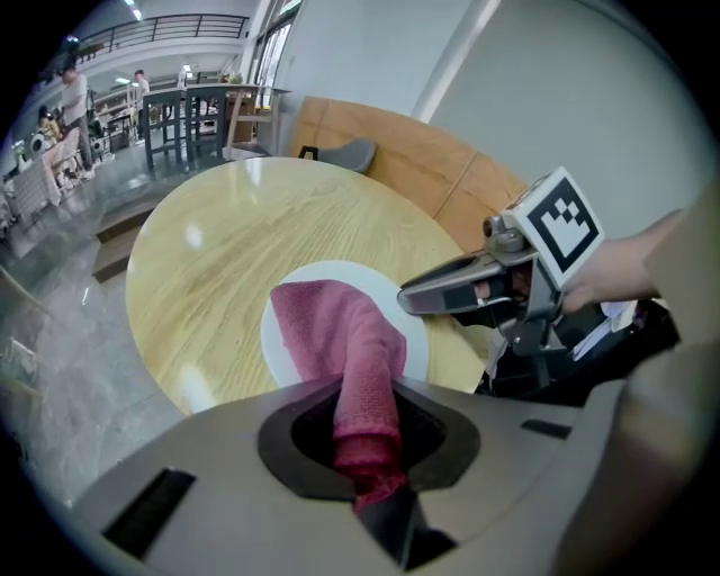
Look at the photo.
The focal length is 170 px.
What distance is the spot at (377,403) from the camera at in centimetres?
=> Roughly 6.8 centimetres.
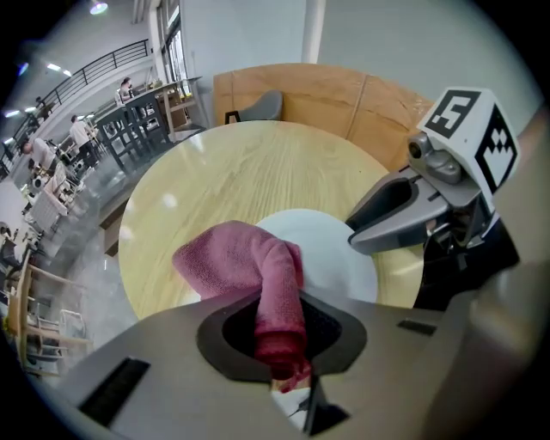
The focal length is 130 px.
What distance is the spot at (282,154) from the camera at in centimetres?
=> Roughly 26.3 centimetres.
